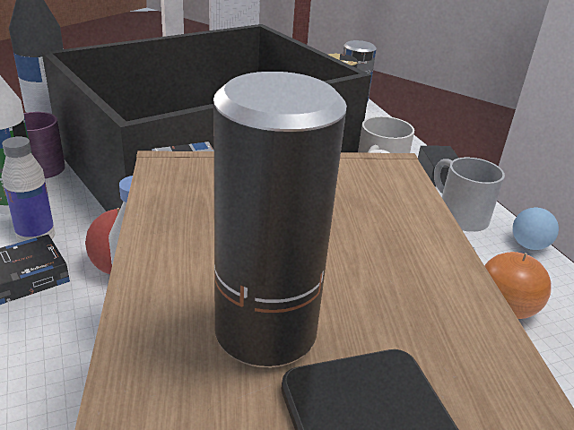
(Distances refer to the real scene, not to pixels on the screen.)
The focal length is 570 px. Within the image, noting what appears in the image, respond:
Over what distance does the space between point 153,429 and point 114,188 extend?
1.806 ft

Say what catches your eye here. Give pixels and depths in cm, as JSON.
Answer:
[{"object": "mug", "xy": [468, 193], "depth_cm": 80.8}, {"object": "ball", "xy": [535, 228], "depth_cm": 77.5}, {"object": "can", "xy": [273, 211], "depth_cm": 22.6}, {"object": "bottle", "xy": [26, 191], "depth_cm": 70.0}]

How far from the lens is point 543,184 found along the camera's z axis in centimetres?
239.8

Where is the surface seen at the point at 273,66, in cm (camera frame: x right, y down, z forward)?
(-2.6, -27.5, 105.9)

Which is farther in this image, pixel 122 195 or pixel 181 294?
pixel 122 195

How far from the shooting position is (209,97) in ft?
3.50

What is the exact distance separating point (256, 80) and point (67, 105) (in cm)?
67.4

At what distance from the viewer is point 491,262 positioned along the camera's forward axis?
2.218 feet

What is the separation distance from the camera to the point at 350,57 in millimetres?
1083

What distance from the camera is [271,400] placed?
26.5 centimetres

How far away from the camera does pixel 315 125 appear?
21.0cm

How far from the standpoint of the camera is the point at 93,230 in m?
0.67

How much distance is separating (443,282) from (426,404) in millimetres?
103

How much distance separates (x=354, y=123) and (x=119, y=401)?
710 millimetres

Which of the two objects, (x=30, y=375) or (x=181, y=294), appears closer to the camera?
(x=181, y=294)

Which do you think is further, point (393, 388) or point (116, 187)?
point (116, 187)

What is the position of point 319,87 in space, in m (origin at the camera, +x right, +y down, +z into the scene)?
(0.013, -0.052, 0.233)

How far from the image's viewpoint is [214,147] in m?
0.23
